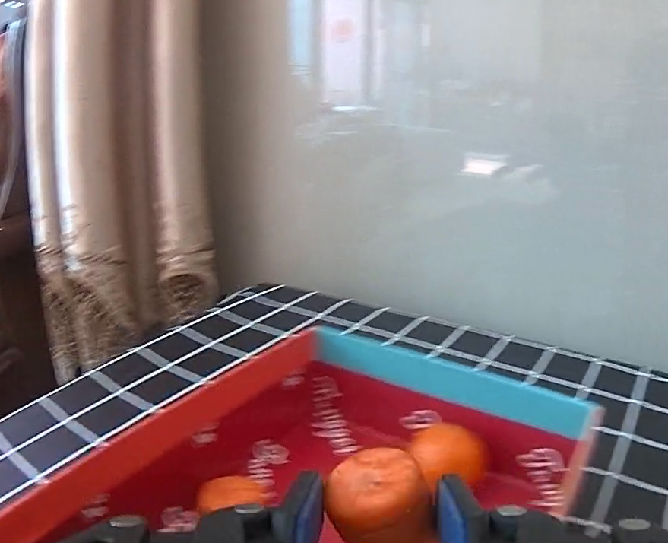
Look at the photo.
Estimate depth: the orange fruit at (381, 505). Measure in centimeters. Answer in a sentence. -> The orange fruit at (381, 505) has a depth from the camera of 11.5 cm.
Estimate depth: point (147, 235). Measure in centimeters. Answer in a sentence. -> Point (147, 235) has a depth from the camera of 59.2 cm.
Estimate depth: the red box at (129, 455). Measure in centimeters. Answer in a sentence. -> The red box at (129, 455) has a depth from the camera of 21.5 cm.
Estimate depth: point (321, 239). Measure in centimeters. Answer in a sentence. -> Point (321, 239) has a depth from the camera of 57.5 cm.
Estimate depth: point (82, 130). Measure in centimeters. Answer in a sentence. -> Point (82, 130) has a depth from the camera of 51.7 cm.
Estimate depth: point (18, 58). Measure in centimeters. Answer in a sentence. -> Point (18, 58) has a depth from the camera of 60.5 cm.
